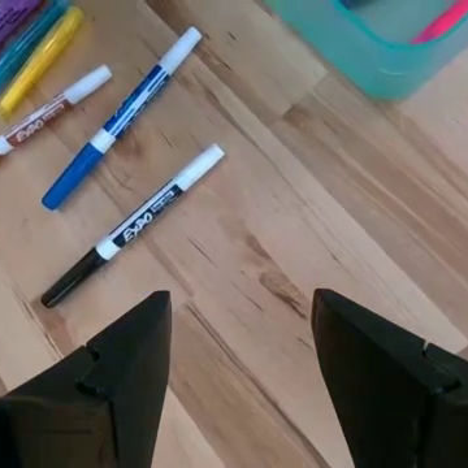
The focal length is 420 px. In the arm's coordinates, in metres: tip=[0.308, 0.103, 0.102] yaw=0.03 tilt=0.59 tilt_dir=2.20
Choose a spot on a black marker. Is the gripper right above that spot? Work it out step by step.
Black marker: pixel (131, 226)
Where the gripper would land: (306, 296)
Offset right in the picture ≈ -0.092 m
Offset up in the picture ≈ 0.038 m
Picture right, in the arm's axes = (cos(yaw), sin(yaw)) = (cos(0.03), sin(0.03)) = (1.000, 0.030)
Picture up, in the arm's axes = (-sin(yaw), cos(yaw)) = (-0.030, 1.000)
Move = offset right × picture right + offset up × picture up = -0.092 × (1.000, 0.030) + 0.038 × (-0.030, 1.000) = (-0.093, 0.035) m
Goal = tip + move = (0.308, 0.103) + (-0.093, 0.035) = (0.215, 0.138) m
Distance to move = √((-0.093)² + 0.035²) = 0.099 m
Lined up (within 0.02 m)? 0.099 ≥ 0.02, so no
